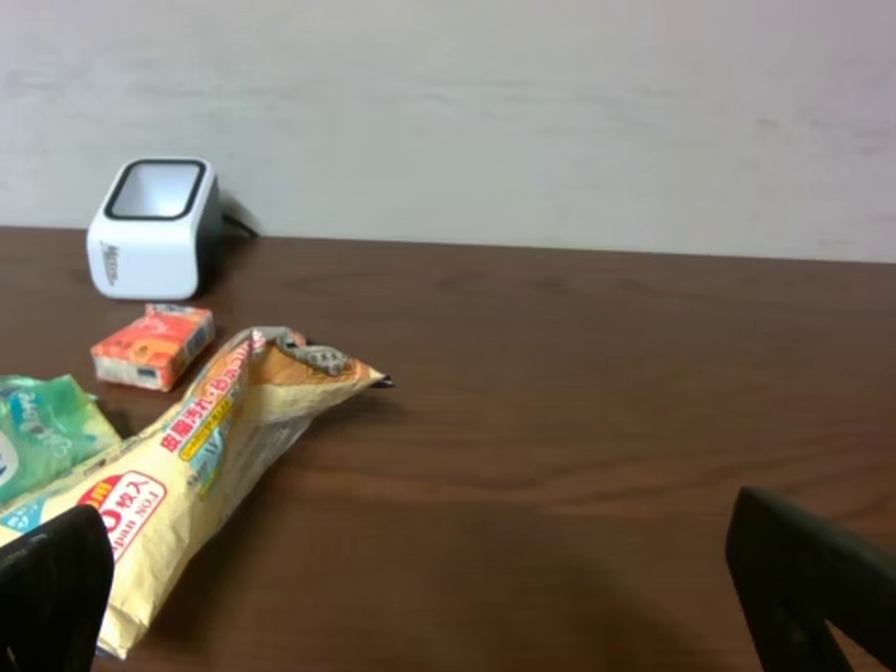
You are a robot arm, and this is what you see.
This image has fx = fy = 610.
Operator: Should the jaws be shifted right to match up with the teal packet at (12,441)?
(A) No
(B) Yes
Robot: (A)
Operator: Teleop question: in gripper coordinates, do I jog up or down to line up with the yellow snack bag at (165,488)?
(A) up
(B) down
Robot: (B)
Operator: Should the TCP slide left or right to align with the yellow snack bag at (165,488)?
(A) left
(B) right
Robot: (A)
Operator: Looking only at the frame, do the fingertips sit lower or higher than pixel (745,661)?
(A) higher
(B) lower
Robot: (A)
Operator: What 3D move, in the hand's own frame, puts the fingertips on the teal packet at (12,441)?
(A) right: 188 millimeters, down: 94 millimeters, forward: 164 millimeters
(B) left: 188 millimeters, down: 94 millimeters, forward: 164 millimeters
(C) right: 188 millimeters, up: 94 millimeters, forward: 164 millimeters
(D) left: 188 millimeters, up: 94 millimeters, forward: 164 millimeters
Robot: (B)
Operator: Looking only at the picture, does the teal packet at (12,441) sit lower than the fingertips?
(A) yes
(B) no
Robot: (B)
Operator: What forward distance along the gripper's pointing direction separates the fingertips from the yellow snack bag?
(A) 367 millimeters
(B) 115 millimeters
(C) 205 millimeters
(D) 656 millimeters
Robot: (B)
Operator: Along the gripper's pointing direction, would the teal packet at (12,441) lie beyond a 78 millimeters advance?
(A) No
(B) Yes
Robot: (B)
